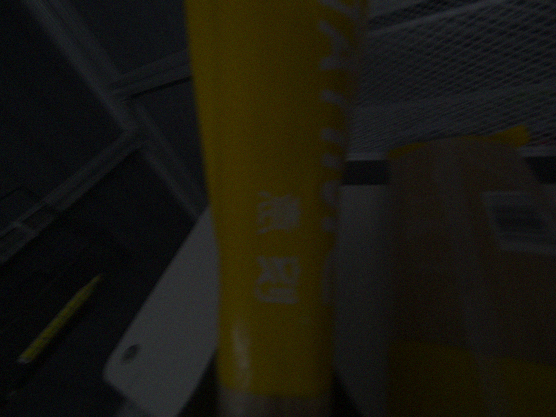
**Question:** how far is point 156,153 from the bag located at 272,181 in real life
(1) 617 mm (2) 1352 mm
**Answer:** 1

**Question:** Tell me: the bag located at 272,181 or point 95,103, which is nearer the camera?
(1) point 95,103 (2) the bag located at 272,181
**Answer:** 2

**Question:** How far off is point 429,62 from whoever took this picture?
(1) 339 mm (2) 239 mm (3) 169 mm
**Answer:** 3

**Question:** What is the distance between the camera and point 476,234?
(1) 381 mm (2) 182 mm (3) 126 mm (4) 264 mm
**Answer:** 3

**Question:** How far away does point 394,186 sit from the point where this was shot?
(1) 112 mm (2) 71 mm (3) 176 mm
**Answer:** 3

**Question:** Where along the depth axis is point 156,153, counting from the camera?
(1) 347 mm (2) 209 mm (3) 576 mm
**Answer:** 3

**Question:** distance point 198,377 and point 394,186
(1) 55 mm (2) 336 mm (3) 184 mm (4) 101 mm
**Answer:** 3

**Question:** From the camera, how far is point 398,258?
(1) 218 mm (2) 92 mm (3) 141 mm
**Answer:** 3

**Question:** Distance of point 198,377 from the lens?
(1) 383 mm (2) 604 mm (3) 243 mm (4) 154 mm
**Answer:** 4

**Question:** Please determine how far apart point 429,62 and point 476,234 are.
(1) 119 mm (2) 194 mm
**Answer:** 1

